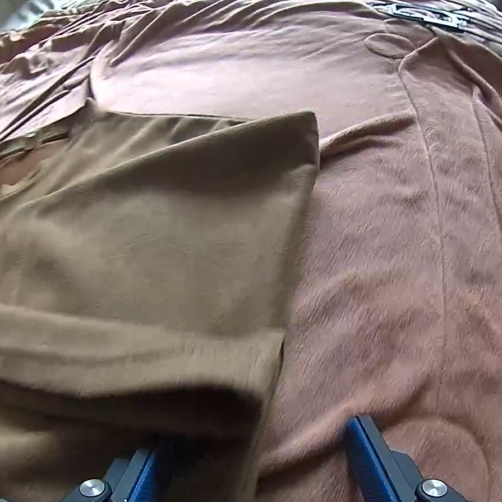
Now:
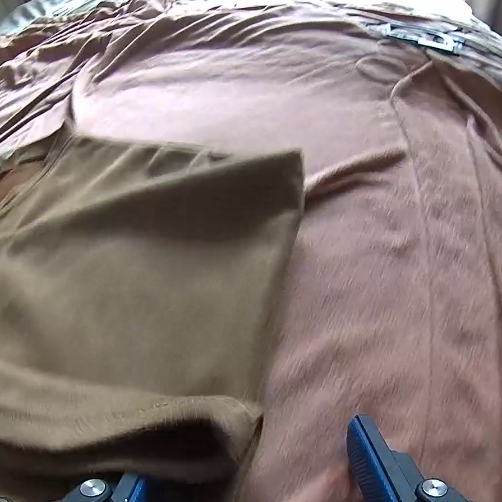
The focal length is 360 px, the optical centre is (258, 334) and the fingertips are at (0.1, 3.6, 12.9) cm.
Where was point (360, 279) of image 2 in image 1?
[375, 225]
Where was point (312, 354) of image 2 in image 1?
[332, 288]
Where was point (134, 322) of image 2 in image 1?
[163, 264]
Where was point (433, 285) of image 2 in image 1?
[443, 232]
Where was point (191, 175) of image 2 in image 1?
[214, 137]
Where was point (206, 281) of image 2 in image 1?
[230, 226]
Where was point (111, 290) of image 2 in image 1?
[141, 239]
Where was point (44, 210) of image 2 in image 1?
[71, 177]
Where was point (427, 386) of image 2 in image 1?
[441, 320]
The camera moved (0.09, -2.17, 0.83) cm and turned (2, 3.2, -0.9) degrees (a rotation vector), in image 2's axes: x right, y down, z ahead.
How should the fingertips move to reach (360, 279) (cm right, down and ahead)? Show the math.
Match in image 1: (375, 225)
Lens distortion: too large to triangulate
Depth ≈ 17.0 cm
Right of the camera ≈ 5.0 cm
Down from the camera ≈ -2.7 cm
From the fingertips = (right, down, depth) − fingertips = (5.0, -2.7, 17.0) − (0.1, 3.6, 12.9) = (4.9, -6.3, 4.1) cm
Is that point where the fingertips would close? no
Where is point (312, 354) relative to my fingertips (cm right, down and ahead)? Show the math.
Match in image 1: (332, 288)
Lens distortion: small
Corrected for the turn = (332, 288) rotated by (-2, -3.2, 0.9) degrees = (312, 302)
Parallax in y = 302 − 354 = -52 px
Pixels from centre = 302 − 334 = -32 px
Depth = (focal length × move down − pixels from centre × move ahead) ÷ parallax = (360 × (-2.17) − (-32) × 0.83) ÷ (-52) = (-781.2 − (-26.56)) ÷ (-52) = -754.64 ÷ (-52) = 14.5 cm
Right of the camera = (x − centre x) × depth ÷ focal length = (312 − 258) × 14.5 ÷ 360 = 2.2 cm
Down from the camera = (y − centre y) × depth ÷ focal length = (354 − 334) × 14.5 ÷ 360 = 0.8 cm
From the fingertips = (right, down, depth) − fingertips = (2.2, 0.8, 14.5) − (0.1, 3.6, 12.9) = (2.1, -2.8, 1.6) cm
Is that point where the fingertips would close? no
